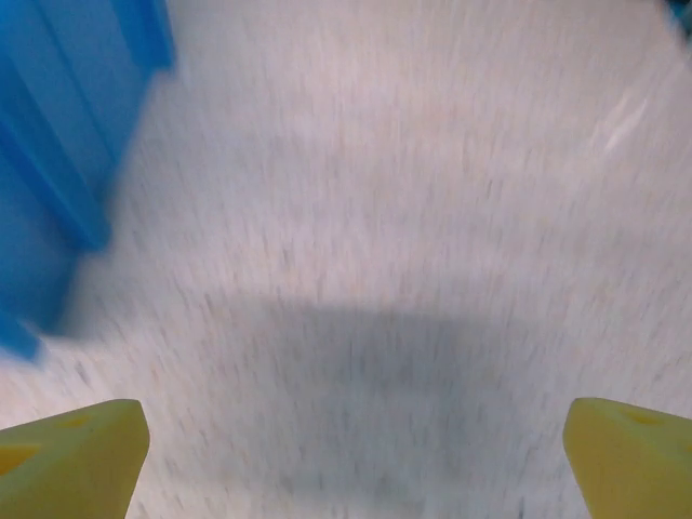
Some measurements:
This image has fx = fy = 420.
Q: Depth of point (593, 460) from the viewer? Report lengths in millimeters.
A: The depth is 84 millimeters.
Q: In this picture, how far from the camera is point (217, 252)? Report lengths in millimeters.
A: 210 millimeters from the camera.
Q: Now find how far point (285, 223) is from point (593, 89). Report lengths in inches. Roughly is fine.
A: Around 10 inches.
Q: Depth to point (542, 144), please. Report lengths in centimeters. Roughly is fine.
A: Maybe 28 centimeters.
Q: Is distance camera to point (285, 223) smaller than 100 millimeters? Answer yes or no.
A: No.
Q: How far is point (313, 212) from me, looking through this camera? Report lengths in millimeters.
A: I'd estimate 228 millimeters.
